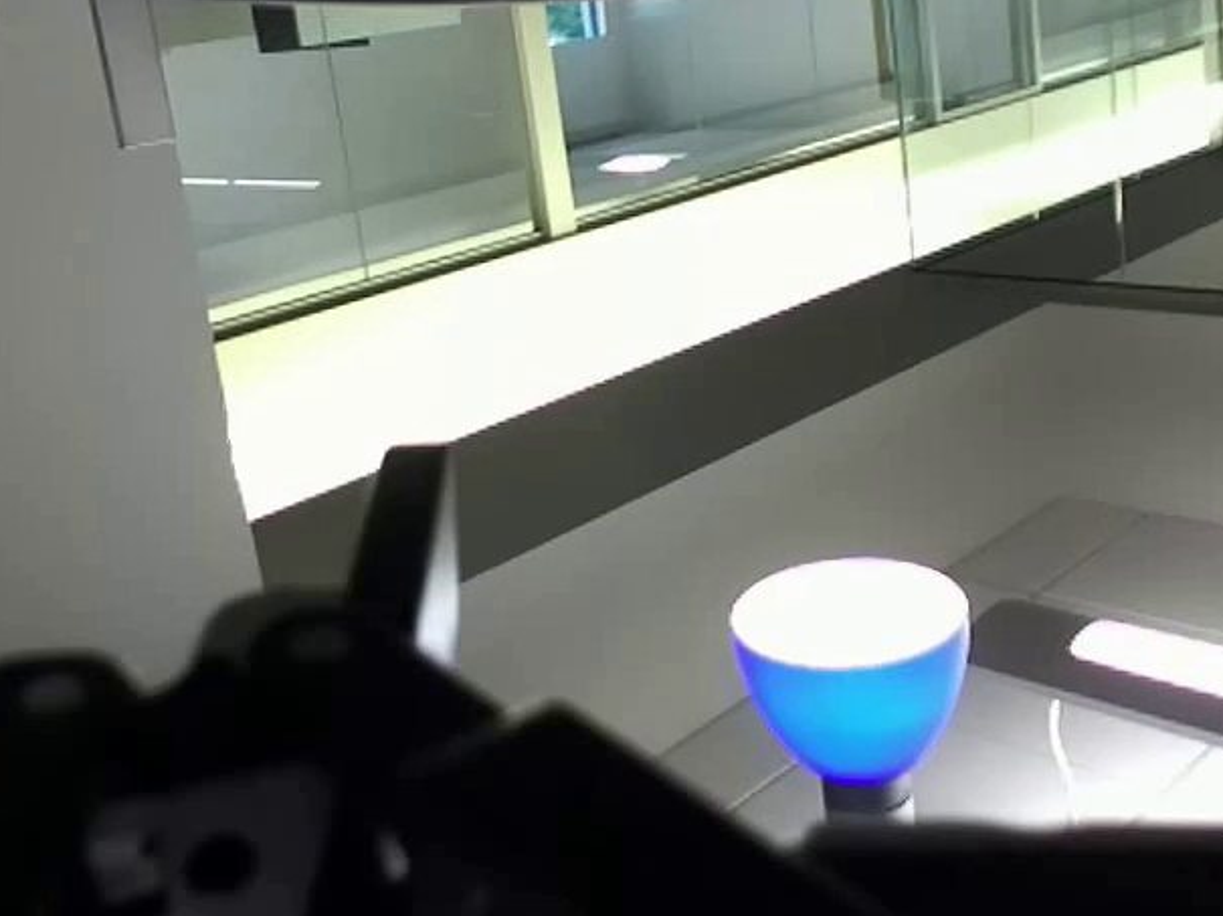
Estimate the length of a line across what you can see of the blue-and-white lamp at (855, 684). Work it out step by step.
Actual span ≈ 19.1 cm
Edges: (742, 684), (963, 684)
Span in the image = 963 - 742 = 221 px
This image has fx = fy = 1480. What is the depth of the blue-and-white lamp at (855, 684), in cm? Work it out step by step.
Depth = focal length × actual span / span in the image = 1480 × 19.1 / 221 = 127.9 cm
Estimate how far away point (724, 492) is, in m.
3.023
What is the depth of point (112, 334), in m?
2.082
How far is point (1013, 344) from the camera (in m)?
3.656
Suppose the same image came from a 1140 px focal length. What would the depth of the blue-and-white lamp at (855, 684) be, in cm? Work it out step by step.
Depth = focal length × actual span / span in the image = 1140 × 19.1 / 221 = 98.5 cm
